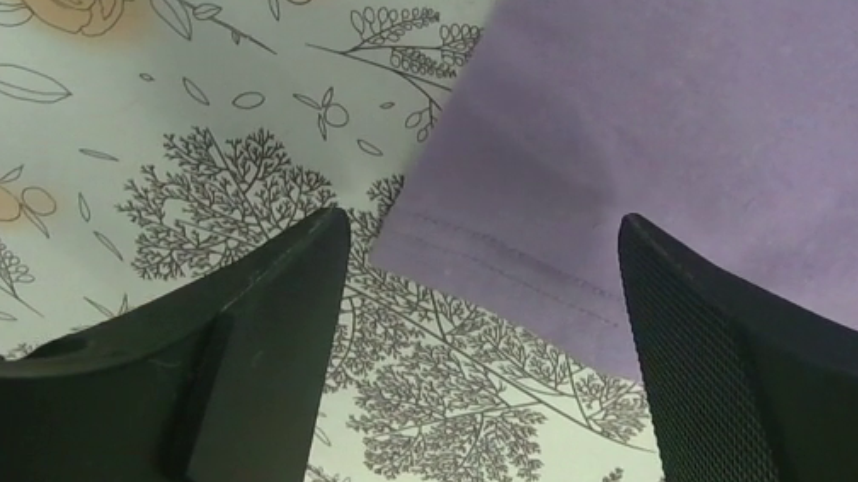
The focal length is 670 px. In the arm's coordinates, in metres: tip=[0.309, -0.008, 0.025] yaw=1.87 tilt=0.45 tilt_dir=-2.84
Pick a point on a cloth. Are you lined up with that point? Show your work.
Cloth: pixel (763, 43)
Spot straight below the gripper: (478, 201)
Offset right in the picture ≈ 0.060 m
Offset up in the picture ≈ 0.040 m
Picture right, in the arm's axes = (cos(yaw), sin(yaw)) = (cos(1.87), sin(1.87)) = (-0.295, 0.956)
Picture up, in the arm's axes = (-sin(yaw), cos(yaw)) = (-0.956, -0.295)
Move = offset right × picture right + offset up × picture up = 0.060 × (-0.295, 0.956) + 0.040 × (-0.956, -0.295) = (-0.056, 0.046) m
Target = tip + move = (0.309, -0.008) + (-0.056, 0.046) = (0.253, 0.038) m
Length of the move = √((-0.056)² + 0.046²) = 0.072 m
Lined up (within 0.02 m)? 0.072 ≥ 0.02, so no
